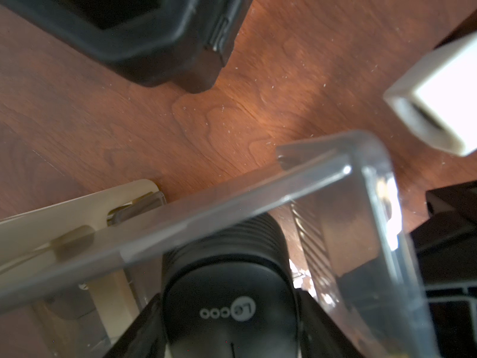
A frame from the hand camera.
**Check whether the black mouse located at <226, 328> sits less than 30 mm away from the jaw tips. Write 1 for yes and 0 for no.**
1

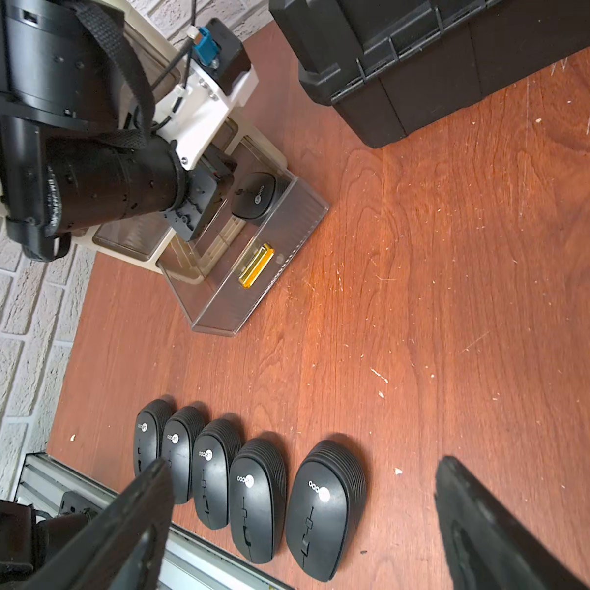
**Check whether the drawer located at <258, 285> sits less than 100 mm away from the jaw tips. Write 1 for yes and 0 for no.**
0

